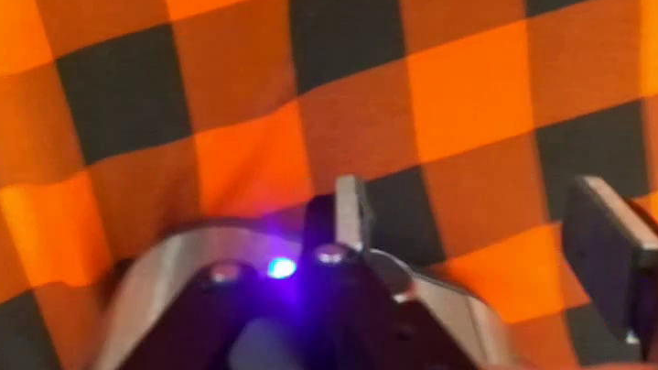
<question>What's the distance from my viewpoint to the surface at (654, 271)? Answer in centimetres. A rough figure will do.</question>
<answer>12 cm</answer>
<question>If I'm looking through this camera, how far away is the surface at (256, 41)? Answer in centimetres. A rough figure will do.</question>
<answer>24 cm</answer>
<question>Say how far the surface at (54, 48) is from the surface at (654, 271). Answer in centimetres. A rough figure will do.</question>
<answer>21 cm</answer>
